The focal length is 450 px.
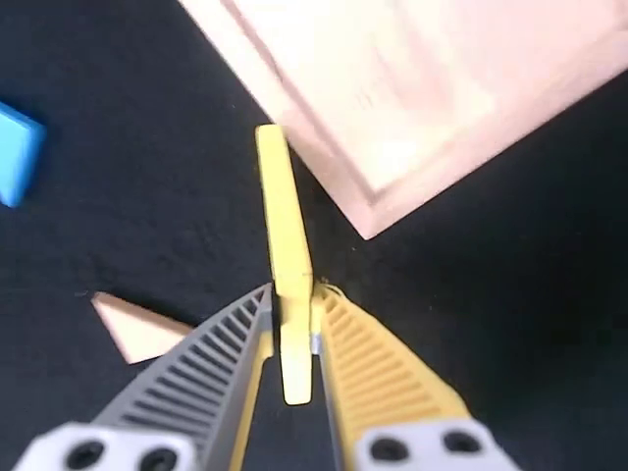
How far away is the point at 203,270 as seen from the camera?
187 millimetres

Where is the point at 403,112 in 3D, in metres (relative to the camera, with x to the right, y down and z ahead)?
(0.035, -0.041, 0.158)

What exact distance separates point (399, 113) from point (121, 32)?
0.100 metres

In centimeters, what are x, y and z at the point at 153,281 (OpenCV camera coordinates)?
(-6.4, 2.2, 19.0)

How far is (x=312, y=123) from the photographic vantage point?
15.8cm

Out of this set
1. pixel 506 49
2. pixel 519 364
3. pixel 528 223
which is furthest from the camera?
pixel 519 364

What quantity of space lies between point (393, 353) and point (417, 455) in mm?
30

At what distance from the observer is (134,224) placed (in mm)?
180

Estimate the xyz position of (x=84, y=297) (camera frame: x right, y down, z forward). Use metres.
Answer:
(-0.094, 0.029, 0.194)

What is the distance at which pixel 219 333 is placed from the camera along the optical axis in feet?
0.350

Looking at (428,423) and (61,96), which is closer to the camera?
(428,423)

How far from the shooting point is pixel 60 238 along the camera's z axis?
0.184 metres

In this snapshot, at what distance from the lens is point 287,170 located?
0.133m

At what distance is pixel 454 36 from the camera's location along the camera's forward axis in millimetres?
149

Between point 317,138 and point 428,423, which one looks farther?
point 317,138

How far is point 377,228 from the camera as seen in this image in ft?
0.564

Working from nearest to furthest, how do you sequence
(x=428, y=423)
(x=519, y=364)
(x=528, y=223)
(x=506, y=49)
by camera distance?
(x=428, y=423) → (x=506, y=49) → (x=528, y=223) → (x=519, y=364)

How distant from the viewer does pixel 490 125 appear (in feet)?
0.520

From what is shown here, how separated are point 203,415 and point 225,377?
0.011m

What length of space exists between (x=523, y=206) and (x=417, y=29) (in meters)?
0.077

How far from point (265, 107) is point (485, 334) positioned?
13.3 centimetres

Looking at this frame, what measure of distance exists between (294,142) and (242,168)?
0.077ft
